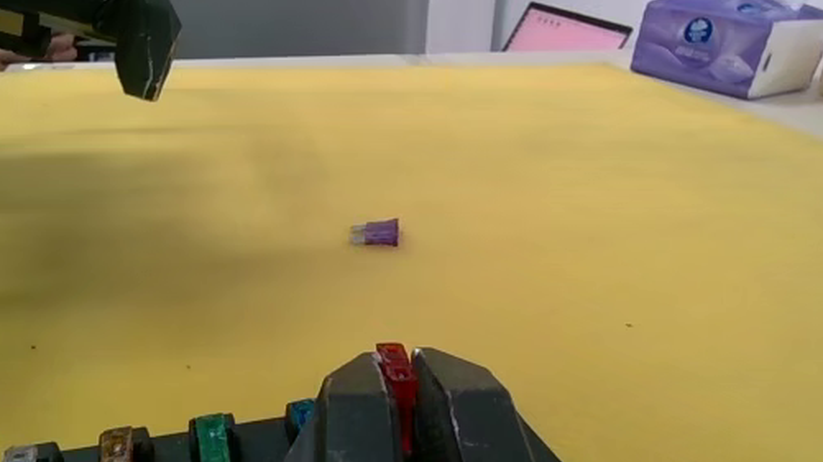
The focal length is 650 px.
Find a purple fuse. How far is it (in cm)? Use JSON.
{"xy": [378, 232], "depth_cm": 23.2}
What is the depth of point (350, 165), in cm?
30.0
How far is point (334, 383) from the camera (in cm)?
9.3
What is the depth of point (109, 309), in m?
0.188
